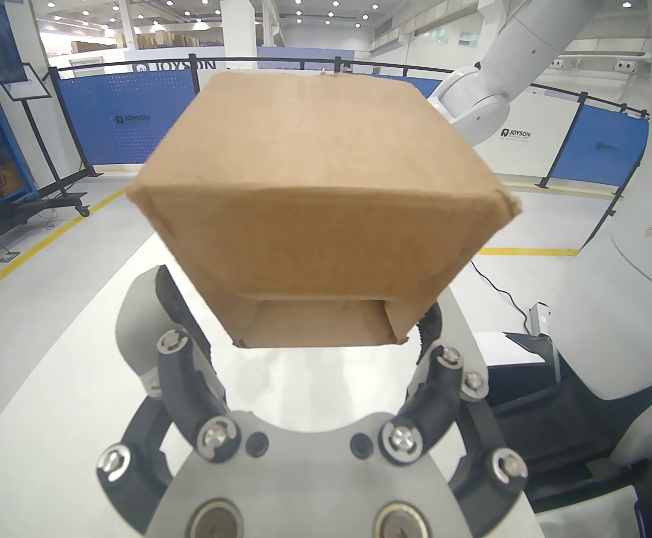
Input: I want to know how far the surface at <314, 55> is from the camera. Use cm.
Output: Approximately 302.9 centimetres.
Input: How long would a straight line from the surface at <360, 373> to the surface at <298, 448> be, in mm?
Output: Approximately 304 millimetres.
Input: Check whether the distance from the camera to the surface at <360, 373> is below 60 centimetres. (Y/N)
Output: Y.
